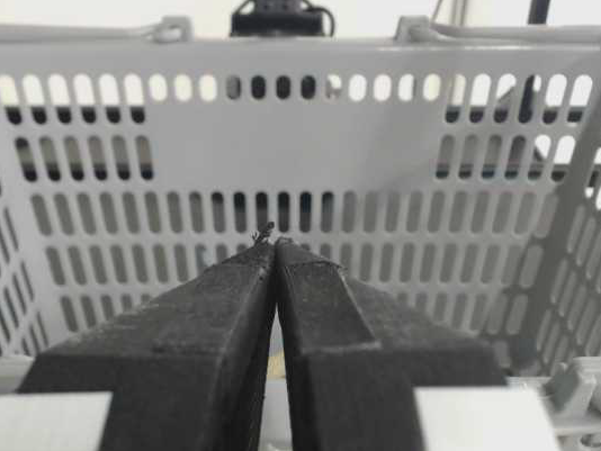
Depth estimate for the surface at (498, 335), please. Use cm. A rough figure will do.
Around 57 cm.
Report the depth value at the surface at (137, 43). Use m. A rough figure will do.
0.40 m.
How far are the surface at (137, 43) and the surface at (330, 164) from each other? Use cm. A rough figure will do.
~14 cm
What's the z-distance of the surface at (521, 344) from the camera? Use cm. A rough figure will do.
56 cm from the camera.
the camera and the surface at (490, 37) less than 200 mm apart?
Nope.
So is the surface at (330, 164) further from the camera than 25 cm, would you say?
Yep.
